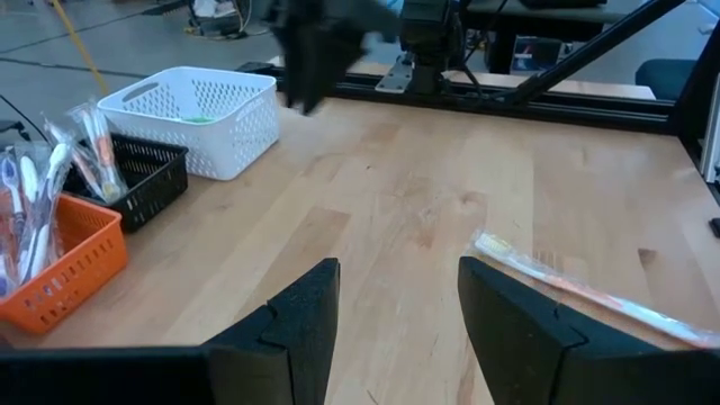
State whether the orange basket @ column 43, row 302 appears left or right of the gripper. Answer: It's left for the orange basket @ column 43, row 302.
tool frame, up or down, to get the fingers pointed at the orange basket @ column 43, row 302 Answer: It's down in the gripper's frame.
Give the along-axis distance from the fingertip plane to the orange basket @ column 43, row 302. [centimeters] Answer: It's 14.6 cm.
